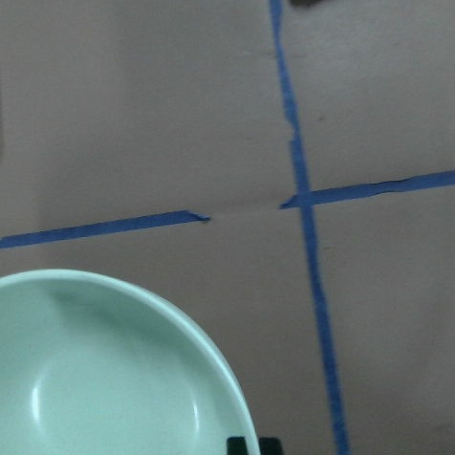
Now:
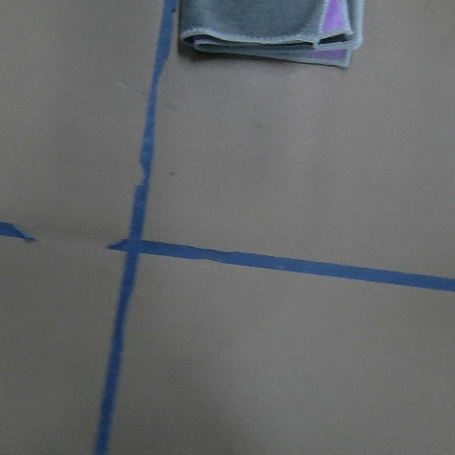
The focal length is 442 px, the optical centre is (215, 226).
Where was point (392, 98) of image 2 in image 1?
out of view
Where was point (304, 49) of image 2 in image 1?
out of view
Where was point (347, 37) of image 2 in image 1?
out of view
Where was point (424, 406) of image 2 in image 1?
out of view
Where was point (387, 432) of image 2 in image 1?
out of view
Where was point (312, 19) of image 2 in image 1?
out of view
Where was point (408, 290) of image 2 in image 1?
out of view
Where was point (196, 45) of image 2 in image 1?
out of view
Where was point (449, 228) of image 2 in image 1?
out of view
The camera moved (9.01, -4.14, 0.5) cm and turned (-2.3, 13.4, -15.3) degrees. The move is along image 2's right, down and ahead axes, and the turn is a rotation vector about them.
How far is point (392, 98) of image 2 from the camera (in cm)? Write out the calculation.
Match in image 1: out of view, so can't triangulate
Depth ≈ 33.5 cm
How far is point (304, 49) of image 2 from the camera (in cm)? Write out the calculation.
Match in image 1: out of view, so can't triangulate
Depth ≈ 32.0 cm
